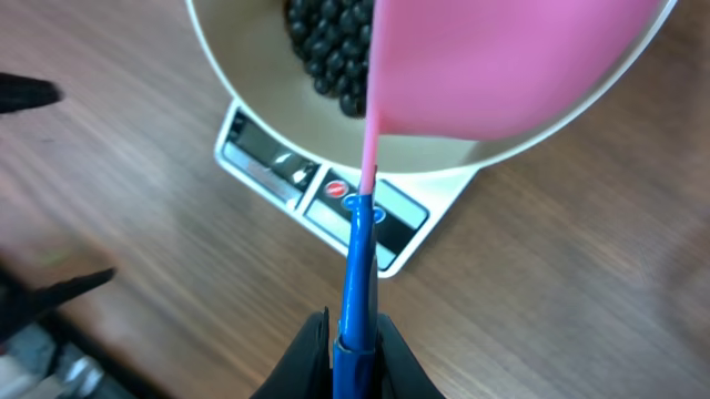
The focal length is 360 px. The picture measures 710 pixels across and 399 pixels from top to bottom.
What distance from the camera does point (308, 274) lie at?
0.277 metres

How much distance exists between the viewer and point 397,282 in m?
0.258

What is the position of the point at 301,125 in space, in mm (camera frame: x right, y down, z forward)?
(-22, -32, 157)

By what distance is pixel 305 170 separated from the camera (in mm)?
234

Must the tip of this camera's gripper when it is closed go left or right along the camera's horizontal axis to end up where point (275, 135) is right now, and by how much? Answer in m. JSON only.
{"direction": "left", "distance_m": 0.030}

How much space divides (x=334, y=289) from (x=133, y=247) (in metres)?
0.190

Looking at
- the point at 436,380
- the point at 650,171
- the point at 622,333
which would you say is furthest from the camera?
the point at 436,380

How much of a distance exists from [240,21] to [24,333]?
38.5 centimetres

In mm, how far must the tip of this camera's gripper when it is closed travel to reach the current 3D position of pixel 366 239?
31

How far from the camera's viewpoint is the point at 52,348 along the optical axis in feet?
1.137

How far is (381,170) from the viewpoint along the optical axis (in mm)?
138

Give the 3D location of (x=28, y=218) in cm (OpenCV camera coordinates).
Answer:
(-31.8, 2.0, 35.0)

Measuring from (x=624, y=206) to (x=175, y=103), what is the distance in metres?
0.309

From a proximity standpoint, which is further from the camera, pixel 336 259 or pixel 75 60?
pixel 75 60

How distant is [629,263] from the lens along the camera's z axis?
0.214 meters

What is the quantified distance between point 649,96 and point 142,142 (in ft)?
1.129

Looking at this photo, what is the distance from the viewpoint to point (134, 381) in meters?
0.359

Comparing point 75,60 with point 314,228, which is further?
point 75,60

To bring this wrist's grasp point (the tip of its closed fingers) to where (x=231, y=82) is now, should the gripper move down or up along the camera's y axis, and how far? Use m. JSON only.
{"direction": "up", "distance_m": 0.081}

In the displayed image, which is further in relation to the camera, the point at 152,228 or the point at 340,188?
the point at 152,228

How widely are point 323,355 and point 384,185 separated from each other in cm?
15.2

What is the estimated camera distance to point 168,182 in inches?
11.51

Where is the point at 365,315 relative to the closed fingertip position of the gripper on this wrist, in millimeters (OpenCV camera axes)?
(3, -11, -22)

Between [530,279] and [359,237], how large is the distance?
19.7cm

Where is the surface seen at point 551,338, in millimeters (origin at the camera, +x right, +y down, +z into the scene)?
(134, 93, 237)

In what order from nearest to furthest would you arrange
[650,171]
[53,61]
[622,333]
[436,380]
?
[650,171] → [622,333] → [436,380] → [53,61]

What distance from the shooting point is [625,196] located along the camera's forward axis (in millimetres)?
206
